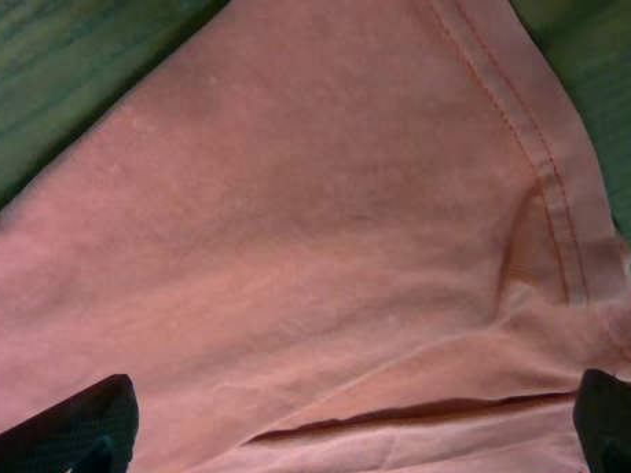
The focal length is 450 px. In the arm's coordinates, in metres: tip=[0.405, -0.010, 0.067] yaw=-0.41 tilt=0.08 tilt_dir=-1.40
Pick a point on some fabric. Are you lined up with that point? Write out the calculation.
Fabric: at (311, 245)
Where the gripper would land: (344, 239)
Offset right in the picture ~ -0.013 m
Offset up in the picture ~ -0.002 m
Picture right, in the arm's axes = (cos(yaw), sin(yaw)) = (cos(-0.41), sin(-0.41)) = (0.917, -0.399)
Picture up, in the arm's axes = (-sin(yaw), cos(yaw)) = (0.399, 0.917)
Move = offset right * picture right + offset up * picture up = -0.013 * (0.917, -0.399) + (-0.002) * (0.399, 0.917) = (-0.013, 0.003) m
Goal = tip + move = (0.405, -0.010) + (-0.013, 0.003) = (0.392, -0.007) m
Length of the move = sqrt((-0.013)**2 + 0.003**2) = 0.013 m
Lined up (within 0.02 m)? 0.013 < 0.02, so yes
